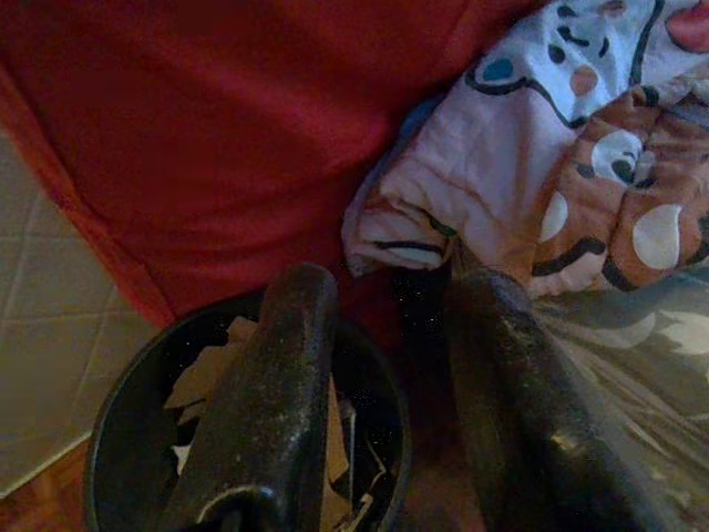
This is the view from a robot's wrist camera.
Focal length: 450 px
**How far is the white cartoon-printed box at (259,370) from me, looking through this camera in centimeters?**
Not in view.

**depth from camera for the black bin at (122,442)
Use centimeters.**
43.5 cm.

